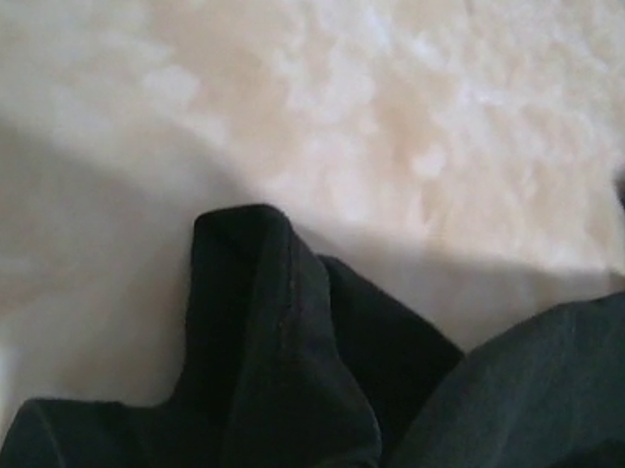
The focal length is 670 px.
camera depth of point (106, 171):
20.8 cm
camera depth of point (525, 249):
35.5 cm
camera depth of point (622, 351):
37.5 cm
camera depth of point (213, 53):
24.5 cm
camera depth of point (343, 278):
25.6 cm
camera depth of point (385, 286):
28.1 cm
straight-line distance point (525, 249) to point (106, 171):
23.0 cm
